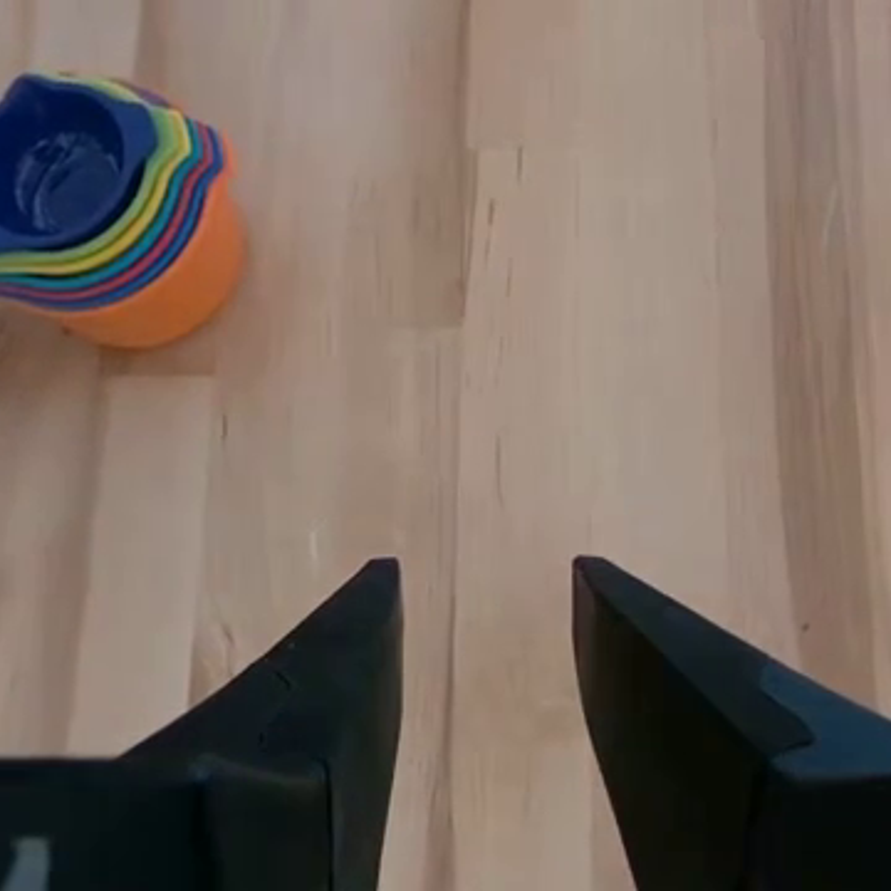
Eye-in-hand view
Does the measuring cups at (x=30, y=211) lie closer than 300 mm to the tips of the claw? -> yes
